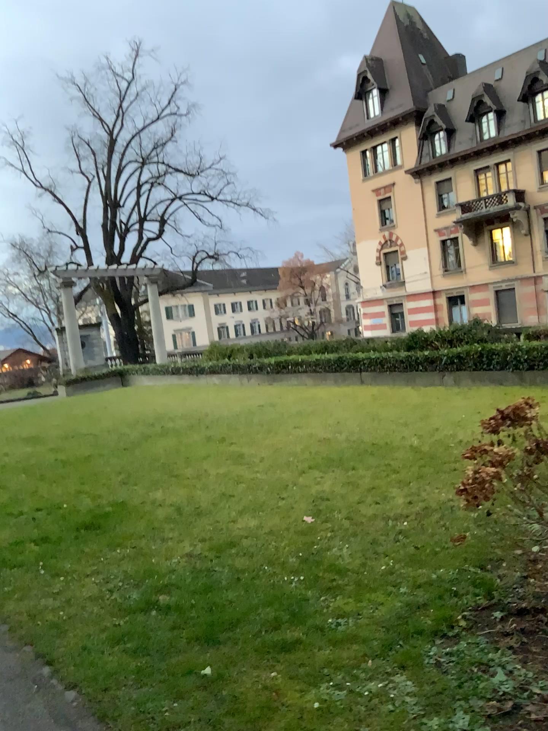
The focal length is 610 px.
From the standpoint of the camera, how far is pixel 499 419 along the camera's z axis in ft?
10.1

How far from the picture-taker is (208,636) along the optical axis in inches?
121

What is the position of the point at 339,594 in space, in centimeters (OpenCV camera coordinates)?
(37, 129, 333)

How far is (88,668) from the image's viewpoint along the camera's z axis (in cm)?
290

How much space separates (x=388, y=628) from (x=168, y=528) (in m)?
2.39

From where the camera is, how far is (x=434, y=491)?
189 inches

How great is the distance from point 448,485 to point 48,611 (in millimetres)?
3090

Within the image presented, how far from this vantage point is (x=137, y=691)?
2643 millimetres

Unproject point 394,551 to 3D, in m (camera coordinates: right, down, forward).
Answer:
(0.75, 1.21, 3.79)

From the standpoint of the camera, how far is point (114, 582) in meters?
3.89

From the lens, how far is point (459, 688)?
2387 mm

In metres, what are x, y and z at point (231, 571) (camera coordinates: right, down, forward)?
(-0.26, 1.35, 3.85)

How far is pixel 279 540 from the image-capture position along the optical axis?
4305 millimetres

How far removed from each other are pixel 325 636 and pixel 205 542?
1704 mm

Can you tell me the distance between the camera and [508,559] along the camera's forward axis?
291 cm
